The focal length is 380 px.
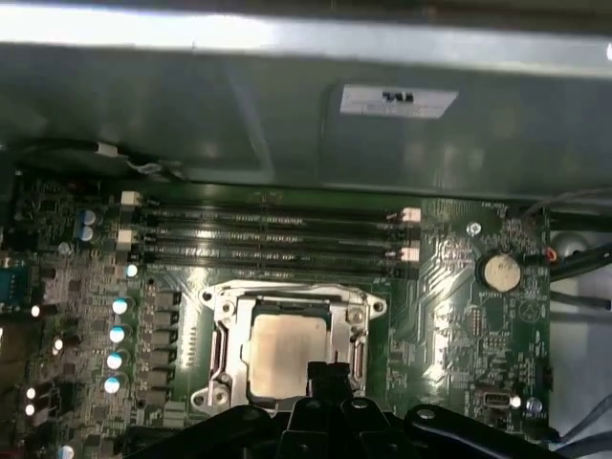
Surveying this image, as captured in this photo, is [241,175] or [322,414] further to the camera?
[241,175]

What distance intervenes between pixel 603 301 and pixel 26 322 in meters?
0.325

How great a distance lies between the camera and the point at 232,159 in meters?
0.180

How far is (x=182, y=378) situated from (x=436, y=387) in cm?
13.8

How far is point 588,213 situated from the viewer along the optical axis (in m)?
0.227

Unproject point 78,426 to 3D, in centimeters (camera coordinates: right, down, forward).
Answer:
(-12.1, 10.4, 20.2)

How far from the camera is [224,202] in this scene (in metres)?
0.213

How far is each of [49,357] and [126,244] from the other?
8.0 cm

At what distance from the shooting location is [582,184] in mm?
171

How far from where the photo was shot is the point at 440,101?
0.332 ft

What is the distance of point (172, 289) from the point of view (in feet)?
0.684

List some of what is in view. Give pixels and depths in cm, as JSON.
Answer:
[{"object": "pale chip", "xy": [287, 354], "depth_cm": 19.9}]

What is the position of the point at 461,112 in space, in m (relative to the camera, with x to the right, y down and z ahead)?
(0.045, -0.034, 0.107)

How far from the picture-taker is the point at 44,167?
0.191 meters

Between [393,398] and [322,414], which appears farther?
[393,398]

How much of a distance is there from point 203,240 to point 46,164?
3.34 inches

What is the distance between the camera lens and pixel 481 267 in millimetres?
208
